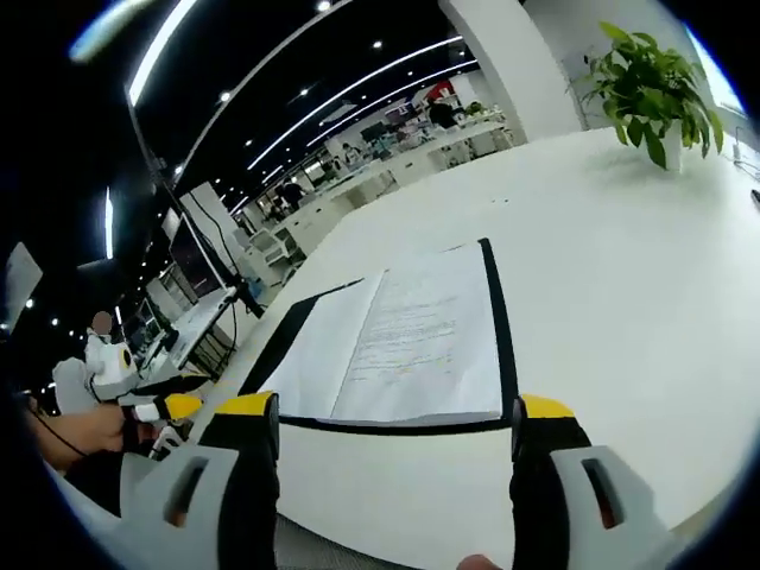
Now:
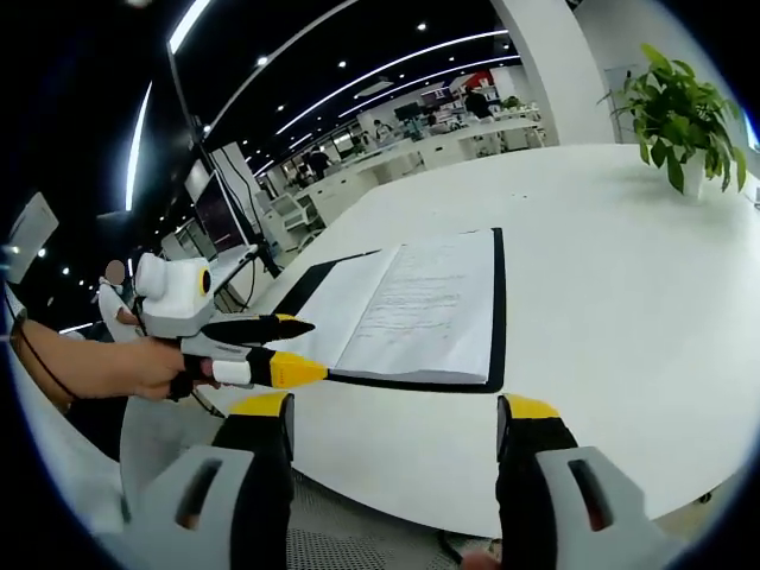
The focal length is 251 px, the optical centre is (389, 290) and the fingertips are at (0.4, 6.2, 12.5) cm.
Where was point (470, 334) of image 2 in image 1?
[475, 365]
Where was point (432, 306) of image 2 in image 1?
[428, 338]
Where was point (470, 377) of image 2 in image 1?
[482, 415]
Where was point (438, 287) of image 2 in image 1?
[431, 315]
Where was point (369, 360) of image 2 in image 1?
[368, 407]
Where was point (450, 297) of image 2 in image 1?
[445, 324]
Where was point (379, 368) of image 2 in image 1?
[379, 416]
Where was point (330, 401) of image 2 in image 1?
[328, 454]
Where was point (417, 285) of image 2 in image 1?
[407, 315]
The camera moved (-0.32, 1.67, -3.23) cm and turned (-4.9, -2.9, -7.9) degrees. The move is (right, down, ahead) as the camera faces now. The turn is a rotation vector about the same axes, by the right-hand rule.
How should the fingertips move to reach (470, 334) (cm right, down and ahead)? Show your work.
Same point in image 1: (475, 365)
Lens distortion: too large to triangulate
Estimated depth ~ 25.7 cm
Right of the camera ~ 8.8 cm
Down from the camera ~ 4.7 cm
Offset = (right, down, depth) - fingertips = (8.8, 4.7, 25.7) - (0.4, 6.2, 12.5) = (8.4, -1.5, 13.2) cm
Would the fingertips close on that exact spot? no
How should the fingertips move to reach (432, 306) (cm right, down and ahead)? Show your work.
Same point in image 1: (428, 338)
Lens distortion: small
Corrected for the turn = (428, 338) rotated by (4.9, 2.9, 7.9) degrees = (435, 322)
Disparity in y = 322 - 306 = 16 px
Pixels from centre = 322 - 290 = 32 px
Depth = (focal length * move down - pixels from centre * move ahead) / disparity = (251 * 1.67 - 32 * (-3.23)) / 16 = (419.17 - (-103.36)) / 16 = 522.53 / 16 = 32.7 cm
Right of the camera ~ 5.7 cm
Down from the camera ~ 2.2 cm
Offset = (right, down, depth) - fingertips = (5.7, 2.2, 32.7) - (0.4, 6.2, 12.5) = (5.3, -4.0, 20.2) cm
Would the fingertips close on that exact spot? no
